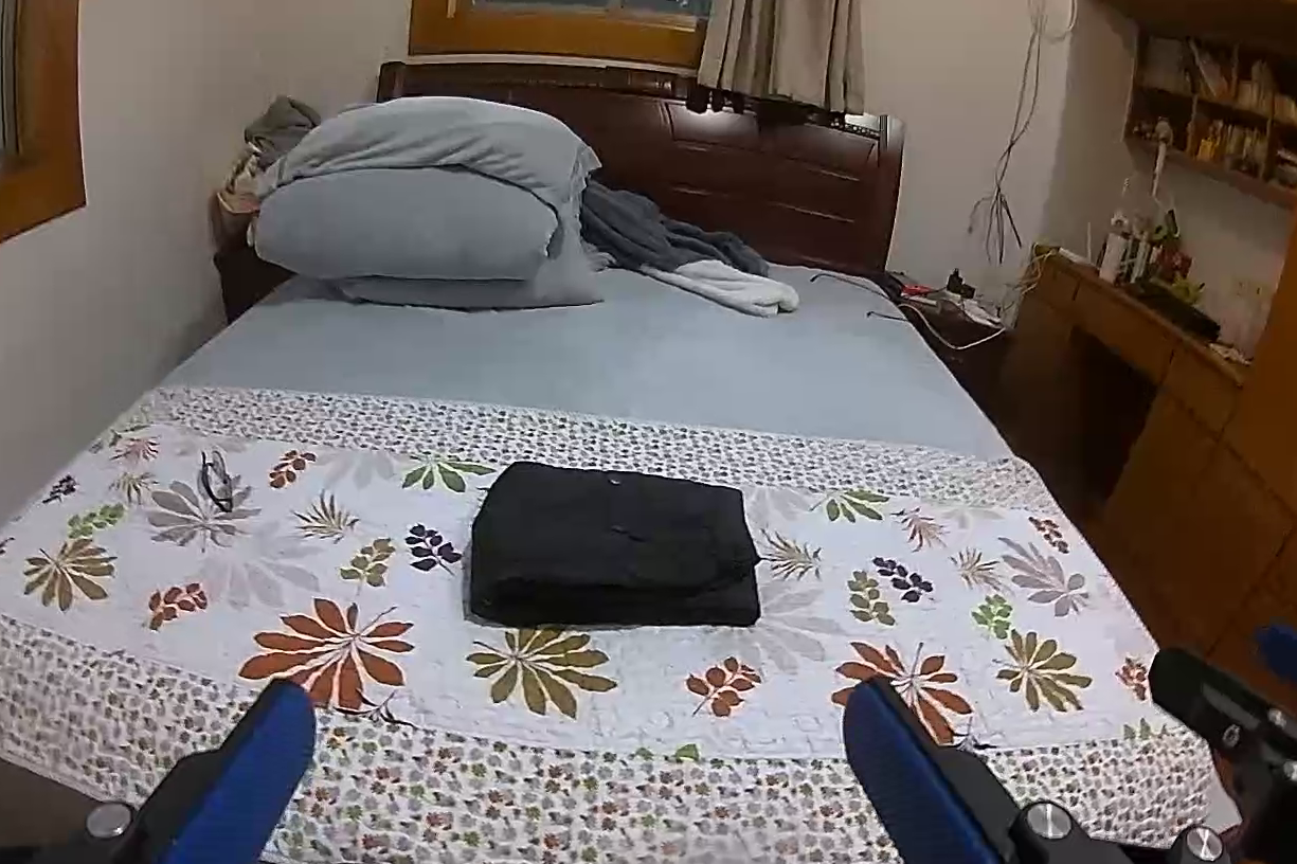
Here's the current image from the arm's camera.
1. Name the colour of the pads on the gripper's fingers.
The pads are blue.
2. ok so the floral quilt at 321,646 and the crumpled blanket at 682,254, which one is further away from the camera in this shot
the crumpled blanket
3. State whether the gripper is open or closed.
The gripper is open.
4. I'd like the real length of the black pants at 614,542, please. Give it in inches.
approx. 13.2 inches
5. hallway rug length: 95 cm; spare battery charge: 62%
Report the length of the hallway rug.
95 cm
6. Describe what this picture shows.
A bedroom with a bed that has a stack of pillows near the headboard, a leaf-patterned cover across its lower part and a folded dark garment on top, with gripper fingers in the foreground.
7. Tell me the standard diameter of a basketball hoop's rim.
About 46 cm (18 inches)
